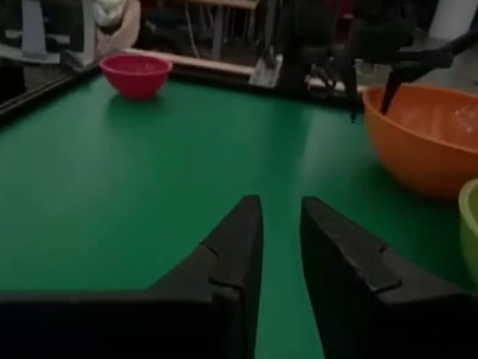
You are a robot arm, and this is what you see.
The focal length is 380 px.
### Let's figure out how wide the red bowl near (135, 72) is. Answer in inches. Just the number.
4

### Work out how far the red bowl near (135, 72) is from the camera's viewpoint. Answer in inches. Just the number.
24

